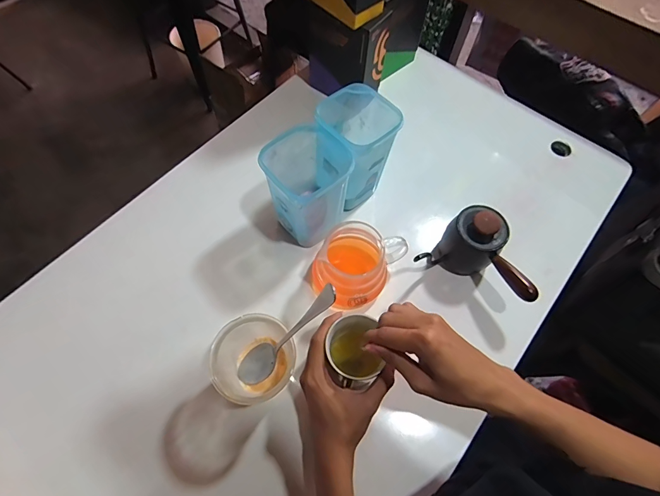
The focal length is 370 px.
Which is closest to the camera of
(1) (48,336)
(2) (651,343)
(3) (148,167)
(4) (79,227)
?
(1) (48,336)

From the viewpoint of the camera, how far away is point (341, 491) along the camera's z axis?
0.36 m

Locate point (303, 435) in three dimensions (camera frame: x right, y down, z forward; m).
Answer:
(-0.032, 0.224, 0.440)

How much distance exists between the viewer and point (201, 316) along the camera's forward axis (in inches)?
19.63

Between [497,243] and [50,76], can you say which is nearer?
[497,243]

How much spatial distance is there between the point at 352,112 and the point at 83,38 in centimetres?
179.4

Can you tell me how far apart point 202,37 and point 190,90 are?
0.26 m

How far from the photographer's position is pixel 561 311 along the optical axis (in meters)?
0.95

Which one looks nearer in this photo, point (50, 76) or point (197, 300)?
point (197, 300)

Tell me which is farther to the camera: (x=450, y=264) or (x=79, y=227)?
(x=79, y=227)

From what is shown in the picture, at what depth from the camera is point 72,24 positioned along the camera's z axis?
64.79 inches

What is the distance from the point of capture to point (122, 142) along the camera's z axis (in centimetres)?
176.1

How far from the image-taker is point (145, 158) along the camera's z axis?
177.4 centimetres

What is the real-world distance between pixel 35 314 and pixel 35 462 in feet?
0.64

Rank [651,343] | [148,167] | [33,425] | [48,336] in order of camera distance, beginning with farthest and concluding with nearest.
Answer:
[148,167], [651,343], [48,336], [33,425]

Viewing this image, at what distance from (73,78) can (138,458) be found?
1.90 m

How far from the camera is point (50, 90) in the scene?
169.1 centimetres

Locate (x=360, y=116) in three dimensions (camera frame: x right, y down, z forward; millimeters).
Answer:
(43, -187, 525)

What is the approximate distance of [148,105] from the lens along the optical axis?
5.787 ft

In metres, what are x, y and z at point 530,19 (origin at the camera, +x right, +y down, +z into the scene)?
(0.337, -0.382, 0.617)

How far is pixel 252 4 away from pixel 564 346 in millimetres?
2171

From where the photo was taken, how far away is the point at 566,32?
59.1 centimetres

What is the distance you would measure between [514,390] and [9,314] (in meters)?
0.63
